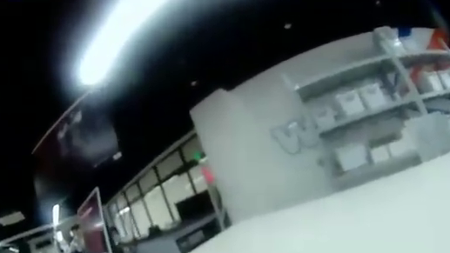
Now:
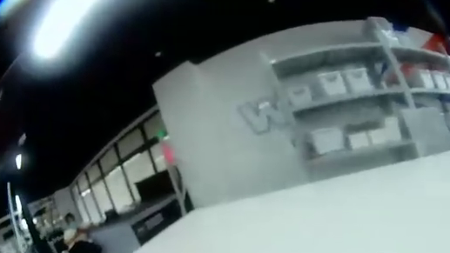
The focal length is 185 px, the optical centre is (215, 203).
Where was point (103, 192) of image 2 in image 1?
[142, 211]
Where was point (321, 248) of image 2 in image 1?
[331, 230]
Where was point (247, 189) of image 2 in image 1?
[281, 208]
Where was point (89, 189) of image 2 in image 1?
[127, 208]
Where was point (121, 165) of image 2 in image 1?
[160, 185]
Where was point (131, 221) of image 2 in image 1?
[174, 236]
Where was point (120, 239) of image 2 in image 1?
[162, 252]
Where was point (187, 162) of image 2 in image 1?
[225, 183]
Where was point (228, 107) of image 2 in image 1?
[261, 131]
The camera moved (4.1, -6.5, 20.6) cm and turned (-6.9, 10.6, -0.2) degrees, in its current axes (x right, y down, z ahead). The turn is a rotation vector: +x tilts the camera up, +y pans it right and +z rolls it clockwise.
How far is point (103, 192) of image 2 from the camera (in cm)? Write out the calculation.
Same point in image 1: (142, 211)
Lens distortion: too large to triangulate
Estimated depth ≈ 431.7 cm
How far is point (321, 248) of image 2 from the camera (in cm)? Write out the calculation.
Same point in image 1: (331, 230)
Lens distortion: too large to triangulate
Estimated depth ≈ 30.4 cm
